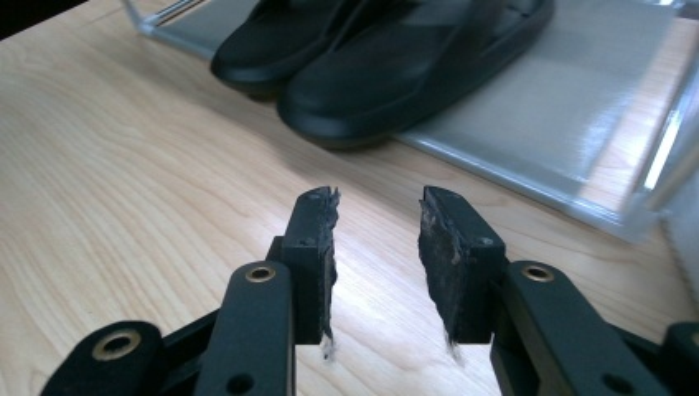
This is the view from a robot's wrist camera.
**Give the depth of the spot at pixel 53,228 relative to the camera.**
235 mm.

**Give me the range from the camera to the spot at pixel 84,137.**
294 mm.

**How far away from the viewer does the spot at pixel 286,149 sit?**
254 mm.

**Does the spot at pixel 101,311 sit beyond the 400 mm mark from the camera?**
Nope.

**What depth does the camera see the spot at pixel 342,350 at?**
165 mm.

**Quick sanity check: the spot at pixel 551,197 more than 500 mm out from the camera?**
Nope.

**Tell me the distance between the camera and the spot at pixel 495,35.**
256 mm.

